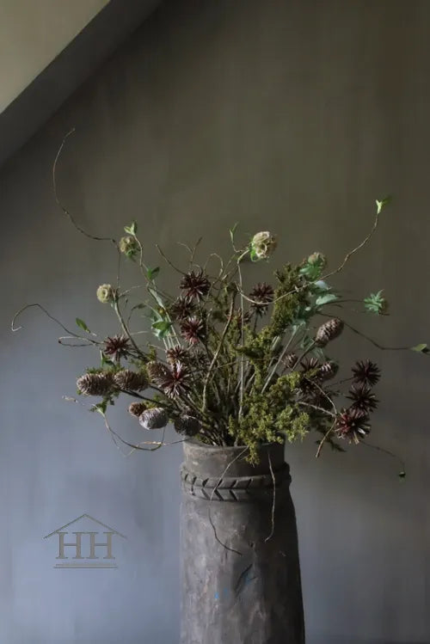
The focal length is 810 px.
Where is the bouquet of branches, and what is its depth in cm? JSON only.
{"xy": [232, 352], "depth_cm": 137.8}
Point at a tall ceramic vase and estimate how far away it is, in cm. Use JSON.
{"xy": [239, 548], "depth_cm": 134.9}
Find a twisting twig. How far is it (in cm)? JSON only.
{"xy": [61, 204], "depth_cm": 178.2}
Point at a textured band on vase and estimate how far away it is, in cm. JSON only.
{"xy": [234, 485], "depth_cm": 135.1}
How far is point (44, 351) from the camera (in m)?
1.791
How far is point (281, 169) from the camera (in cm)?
175.0
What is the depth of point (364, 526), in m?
1.750
